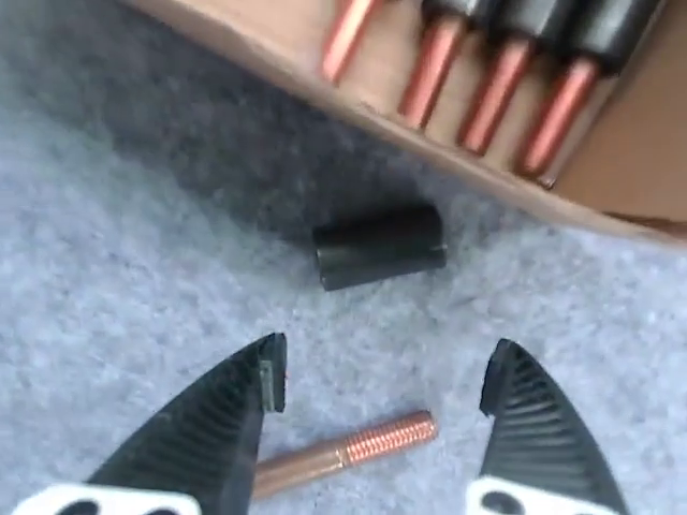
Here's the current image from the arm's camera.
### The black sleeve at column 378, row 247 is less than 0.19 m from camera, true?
Yes.

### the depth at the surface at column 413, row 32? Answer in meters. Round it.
0.14 m.

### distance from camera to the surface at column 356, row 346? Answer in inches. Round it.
6 in.

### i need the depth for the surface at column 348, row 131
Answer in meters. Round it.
0.14 m.

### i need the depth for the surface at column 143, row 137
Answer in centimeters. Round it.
14 cm.

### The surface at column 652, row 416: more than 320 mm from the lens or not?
No.

